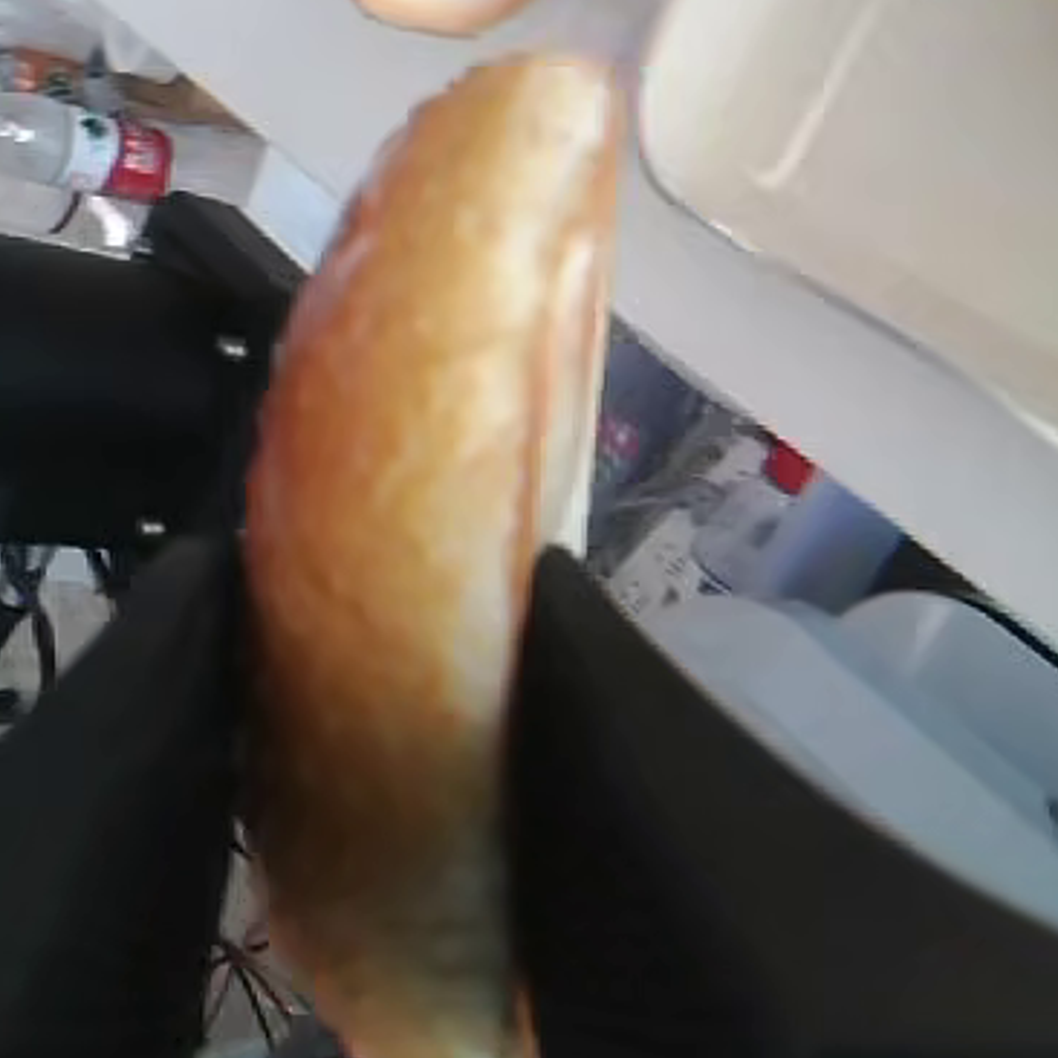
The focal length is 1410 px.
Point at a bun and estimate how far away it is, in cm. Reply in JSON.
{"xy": [423, 463], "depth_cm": 9.8}
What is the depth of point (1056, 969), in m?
0.060
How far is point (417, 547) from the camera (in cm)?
9.8
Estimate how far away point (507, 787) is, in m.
0.103
